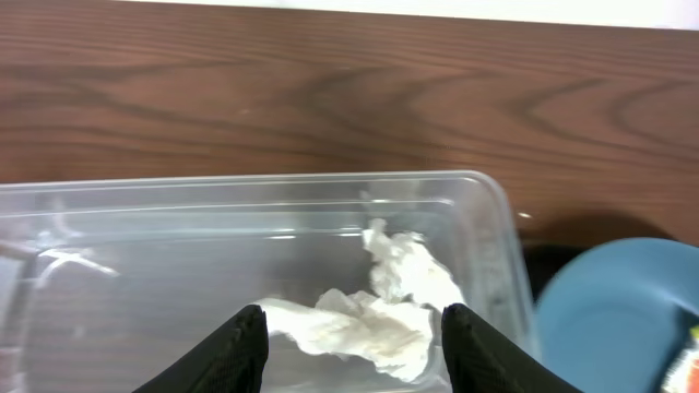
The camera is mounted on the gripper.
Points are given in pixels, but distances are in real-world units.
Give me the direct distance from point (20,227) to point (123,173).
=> 74 mm
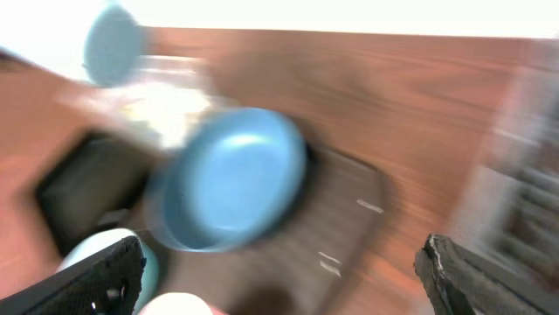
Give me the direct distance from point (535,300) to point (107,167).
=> 626 mm
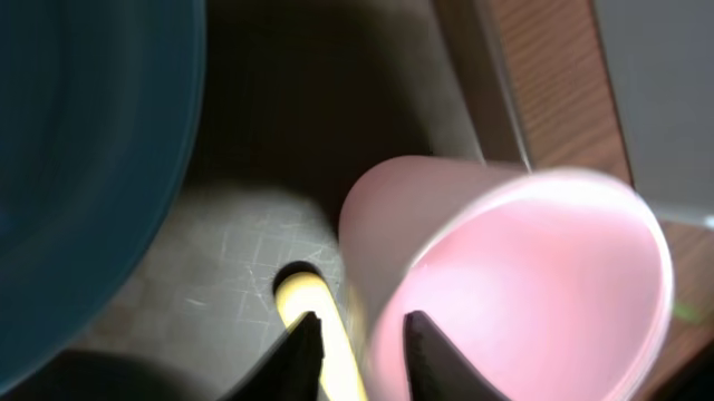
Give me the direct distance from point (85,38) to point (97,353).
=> 110 mm
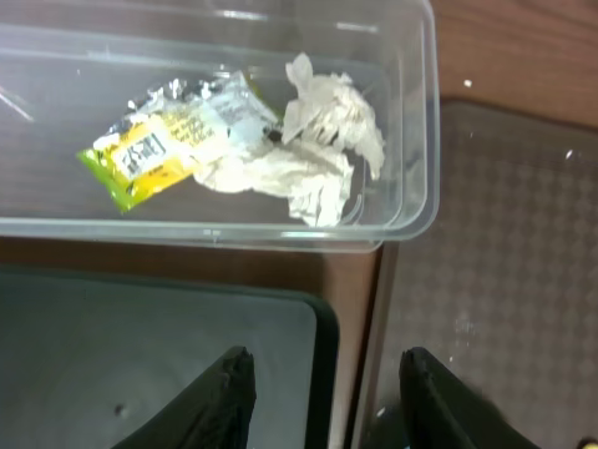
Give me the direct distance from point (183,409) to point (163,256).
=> 236 mm
